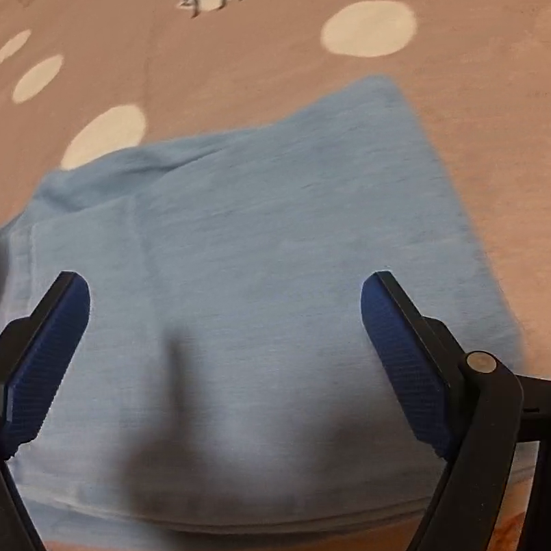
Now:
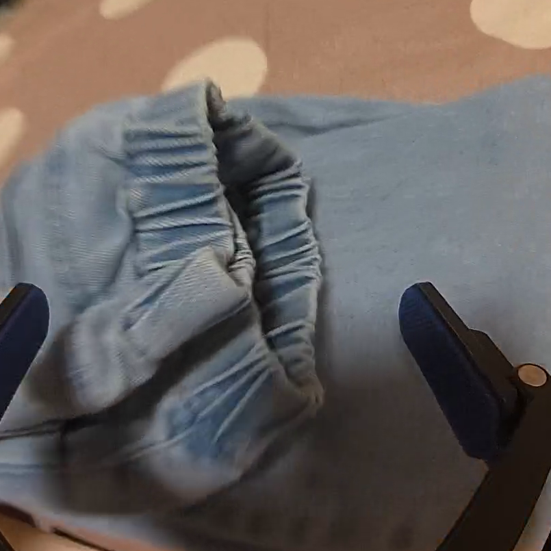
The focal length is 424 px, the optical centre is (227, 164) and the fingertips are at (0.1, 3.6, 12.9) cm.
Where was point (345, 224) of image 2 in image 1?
[200, 241]
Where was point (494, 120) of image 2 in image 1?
[326, 125]
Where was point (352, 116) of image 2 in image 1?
[205, 149]
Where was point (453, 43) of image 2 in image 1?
[306, 68]
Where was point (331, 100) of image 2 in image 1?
[191, 140]
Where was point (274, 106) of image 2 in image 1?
[141, 154]
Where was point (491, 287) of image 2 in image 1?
[338, 270]
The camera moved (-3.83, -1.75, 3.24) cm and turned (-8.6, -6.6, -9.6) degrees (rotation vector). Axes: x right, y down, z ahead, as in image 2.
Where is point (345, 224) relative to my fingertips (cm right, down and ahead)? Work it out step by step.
In image 1: (200, 241)
Lens distortion: small
Corrected for the turn = (200, 241) rotated by (8.6, 6.6, 9.6) degrees = (242, 175)
Parallax in x = 242 - 345 = -103 px
Pixels from centre = 242 - 227 = 15 px
Depth = (focal length * move right - pixels from centre * move ahead) / parallax = (424 * (-3.83) - 15 * 3.24) / (-103) = (-1623.92 - 48.6) / (-103) = -1672.52 / (-103) = 16.2 cm
Right of the camera ≈ 4.7 cm
Down from the camera ≈ 2.4 cm
Offset = (right, down, depth) - fingertips = (4.7, 2.4, 16.2) - (0.1, 3.6, 12.9) = (4.6, -1.2, 3.3) cm
Between the fingers? no
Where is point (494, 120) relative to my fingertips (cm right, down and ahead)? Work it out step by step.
In image 1: (326, 125)
Lens distortion: too large to triangulate
Depth by eye ≈ 15.6 cm
Right of the camera ≈ 11.5 cm
Down from the camera ≈ -1.9 cm
Offset = (right, down, depth) - fingertips = (11.5, -1.9, 15.6) - (0.1, 3.6, 12.9) = (11.4, -5.5, 2.7) cm
Between the fingers? no
